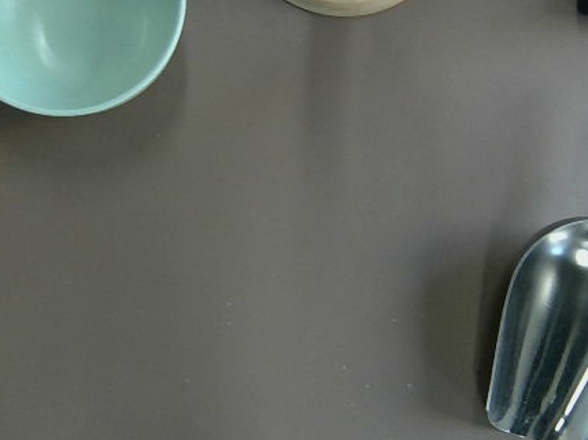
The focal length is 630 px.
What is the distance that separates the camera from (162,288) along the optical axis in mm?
399

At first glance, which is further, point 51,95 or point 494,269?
point 494,269

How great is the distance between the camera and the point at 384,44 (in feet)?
1.345

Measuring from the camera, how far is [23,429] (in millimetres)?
393

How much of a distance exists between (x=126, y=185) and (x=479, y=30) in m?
0.249

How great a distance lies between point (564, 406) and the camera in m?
0.395

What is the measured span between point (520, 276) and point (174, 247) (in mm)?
210

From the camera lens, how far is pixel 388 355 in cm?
40.6

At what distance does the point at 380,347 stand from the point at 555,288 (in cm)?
11.4

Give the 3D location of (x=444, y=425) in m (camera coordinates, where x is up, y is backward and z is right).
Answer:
(-0.131, -0.407, 0.096)

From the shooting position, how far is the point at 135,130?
399 millimetres

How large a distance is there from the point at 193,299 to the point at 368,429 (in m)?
0.138

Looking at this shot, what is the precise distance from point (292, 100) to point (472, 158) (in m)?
0.122

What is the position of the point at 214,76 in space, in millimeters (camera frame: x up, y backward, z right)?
(92, -403, -51)

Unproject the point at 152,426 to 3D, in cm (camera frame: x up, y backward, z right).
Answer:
(-12.9, -39.7, -8.8)

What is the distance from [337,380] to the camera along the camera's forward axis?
15.90 inches

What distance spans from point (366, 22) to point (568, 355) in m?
0.245

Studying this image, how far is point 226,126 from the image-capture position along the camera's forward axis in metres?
0.403

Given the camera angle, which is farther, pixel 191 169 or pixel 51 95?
pixel 191 169

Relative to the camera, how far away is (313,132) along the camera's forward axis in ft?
1.332

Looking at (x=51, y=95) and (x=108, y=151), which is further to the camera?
(x=108, y=151)
